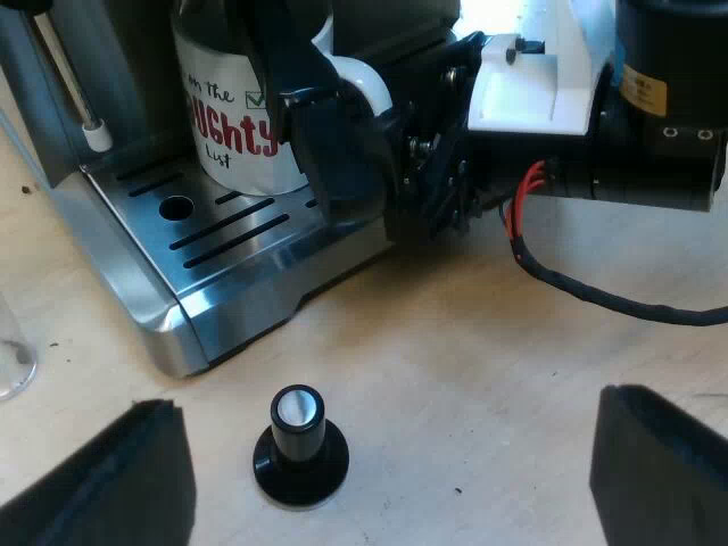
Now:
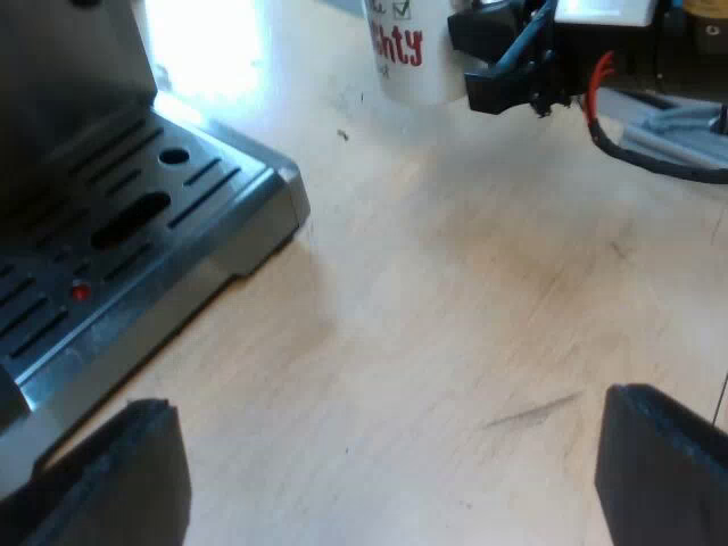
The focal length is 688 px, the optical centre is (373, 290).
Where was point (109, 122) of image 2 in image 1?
[414, 36]
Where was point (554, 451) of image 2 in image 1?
out of view
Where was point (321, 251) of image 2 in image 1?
hidden
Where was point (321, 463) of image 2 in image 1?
[528, 376]
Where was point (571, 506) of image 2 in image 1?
out of view
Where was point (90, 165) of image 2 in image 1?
[391, 69]
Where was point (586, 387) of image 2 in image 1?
out of view
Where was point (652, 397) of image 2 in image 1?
on the gripper
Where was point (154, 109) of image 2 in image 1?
[452, 33]
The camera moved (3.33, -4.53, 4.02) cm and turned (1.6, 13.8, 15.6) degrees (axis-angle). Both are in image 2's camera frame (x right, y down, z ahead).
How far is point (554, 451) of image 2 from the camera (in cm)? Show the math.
In image 1: out of view, so can't triangulate
Depth ≈ 39.0 cm
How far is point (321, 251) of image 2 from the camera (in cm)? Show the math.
In image 1: hidden, so can't triangulate
Depth ≈ 47.1 cm
